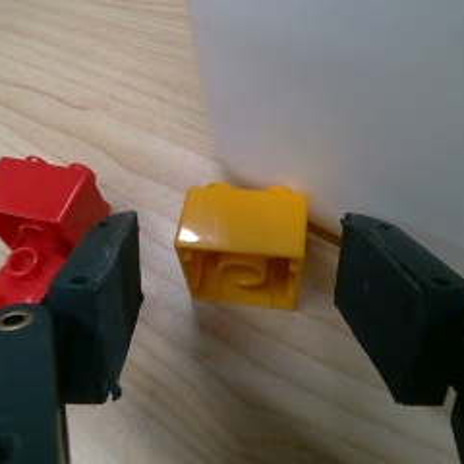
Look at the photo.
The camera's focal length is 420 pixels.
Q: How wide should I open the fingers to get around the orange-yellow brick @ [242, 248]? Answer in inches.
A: About 1 in
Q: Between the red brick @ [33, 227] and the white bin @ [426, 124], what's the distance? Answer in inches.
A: About 4 in
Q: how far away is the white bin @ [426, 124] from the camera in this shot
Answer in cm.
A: About 8 cm
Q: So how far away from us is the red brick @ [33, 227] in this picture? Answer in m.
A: About 0.12 m
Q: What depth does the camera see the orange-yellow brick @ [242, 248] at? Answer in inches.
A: About 4 in
